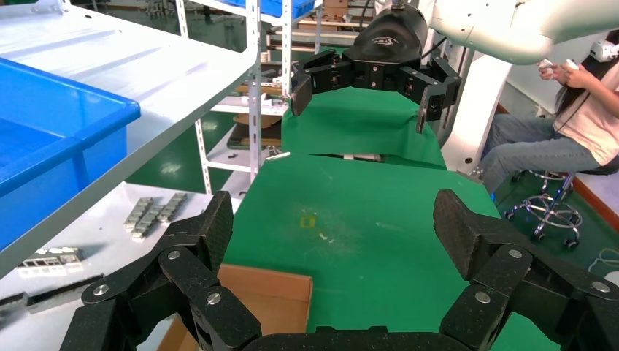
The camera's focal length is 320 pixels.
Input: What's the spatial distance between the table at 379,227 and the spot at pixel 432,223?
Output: 125mm.
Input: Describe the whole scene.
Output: A black gripper in the foreground reaches over a green surface, with a second gripper on a white robot arm facing it from behind. To the left are white shelves holding a blue bin and some small metallic parts, with an open cardboard box nearby. A person in a pink top and jeans sits at the right edge.
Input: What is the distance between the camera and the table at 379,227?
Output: 696mm.
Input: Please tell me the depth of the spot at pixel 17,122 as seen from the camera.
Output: 379mm.
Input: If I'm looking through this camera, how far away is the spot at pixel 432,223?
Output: 716mm.
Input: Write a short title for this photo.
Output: Robot grippers in a workshop
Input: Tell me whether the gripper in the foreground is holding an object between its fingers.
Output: No, there is nothing between its fingers.
